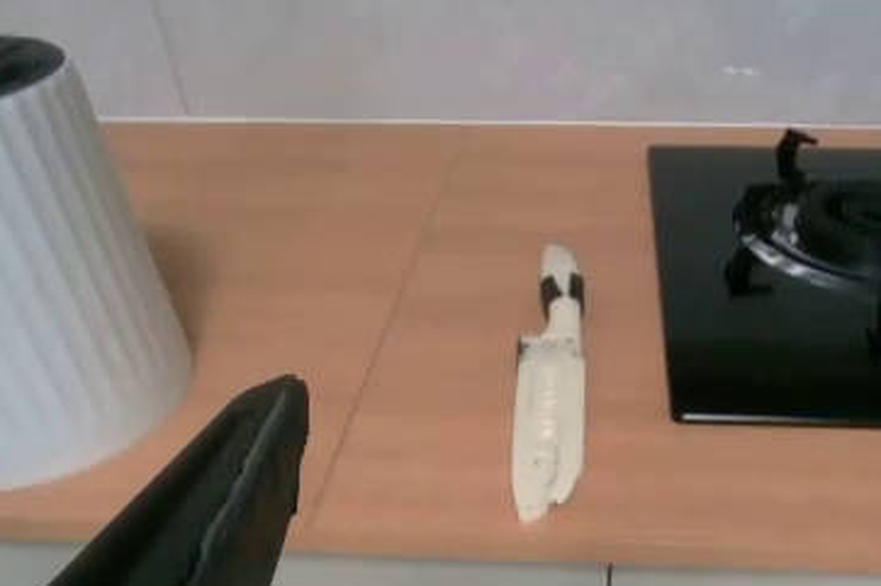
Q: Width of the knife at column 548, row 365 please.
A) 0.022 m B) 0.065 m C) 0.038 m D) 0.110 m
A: C) 0.038 m
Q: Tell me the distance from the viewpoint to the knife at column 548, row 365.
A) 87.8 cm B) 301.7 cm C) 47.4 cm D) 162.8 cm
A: C) 47.4 cm
